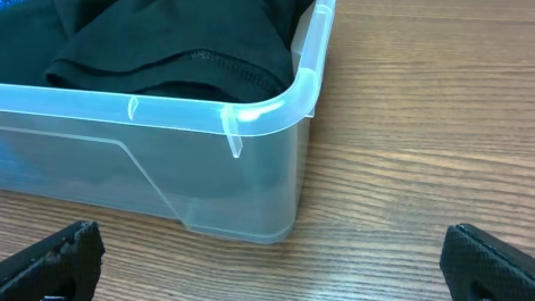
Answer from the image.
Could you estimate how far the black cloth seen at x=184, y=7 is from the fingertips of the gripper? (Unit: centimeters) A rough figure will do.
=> 14 cm
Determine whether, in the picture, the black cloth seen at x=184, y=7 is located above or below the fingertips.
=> above
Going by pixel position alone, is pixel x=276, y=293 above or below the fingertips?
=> below
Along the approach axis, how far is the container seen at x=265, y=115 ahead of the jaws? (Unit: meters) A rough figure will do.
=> 0.06 m
